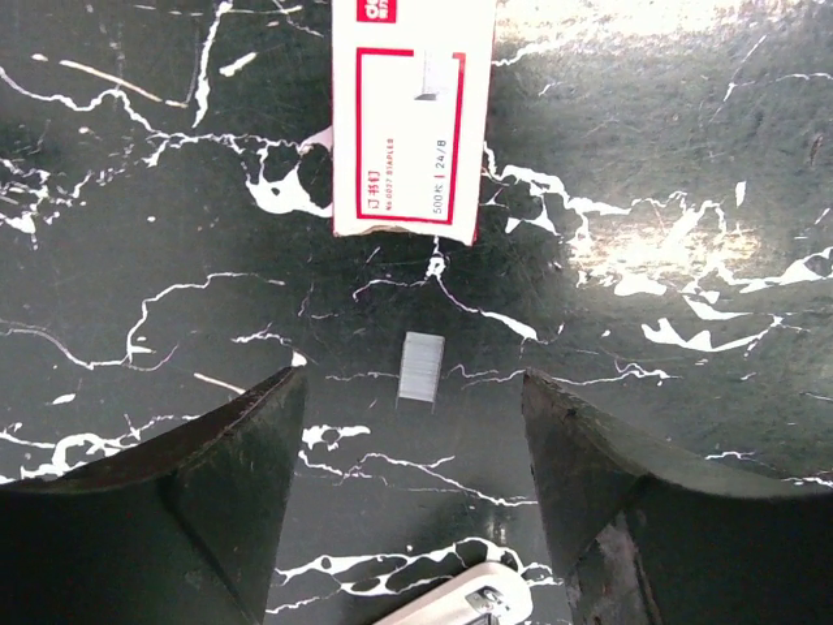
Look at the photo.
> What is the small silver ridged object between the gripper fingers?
A strip of staples
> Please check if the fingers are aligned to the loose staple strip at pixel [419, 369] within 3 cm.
Yes
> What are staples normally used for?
They are used to fasten sheets of paper together.
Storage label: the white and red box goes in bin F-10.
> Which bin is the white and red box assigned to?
Bin F-10
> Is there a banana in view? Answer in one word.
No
